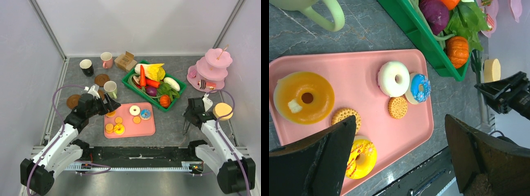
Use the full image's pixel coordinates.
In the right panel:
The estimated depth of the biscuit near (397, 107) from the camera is 32.6 centimetres.
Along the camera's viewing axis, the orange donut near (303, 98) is 19.9 centimetres out.
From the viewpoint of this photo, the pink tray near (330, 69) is 24.5 centimetres away.
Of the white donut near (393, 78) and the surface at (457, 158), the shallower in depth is the surface at (457, 158).
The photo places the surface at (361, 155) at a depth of 26.3 centimetres.
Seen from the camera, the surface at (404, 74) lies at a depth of 30.7 centimetres.
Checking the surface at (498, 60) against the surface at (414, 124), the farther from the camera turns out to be the surface at (498, 60).
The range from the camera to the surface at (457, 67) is 40.6 centimetres.
